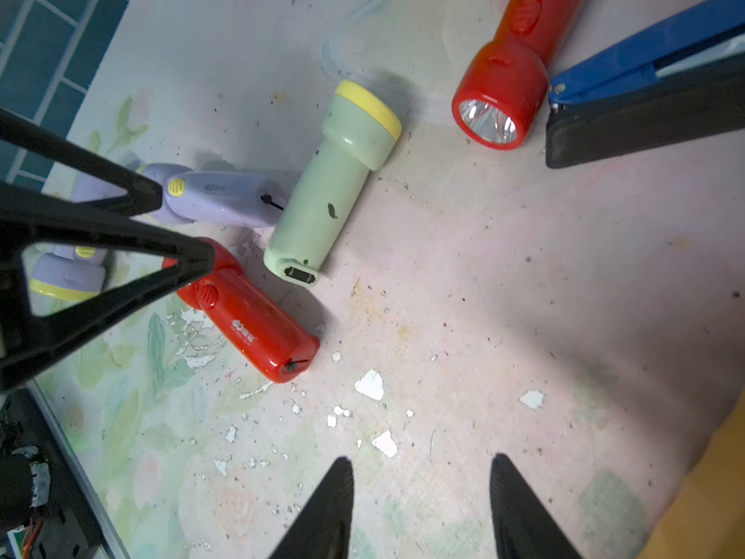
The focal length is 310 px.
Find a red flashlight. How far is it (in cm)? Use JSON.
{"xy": [504, 86], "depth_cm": 15.6}
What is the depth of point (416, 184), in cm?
21.7
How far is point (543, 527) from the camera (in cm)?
6.6
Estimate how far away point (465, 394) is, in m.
0.19
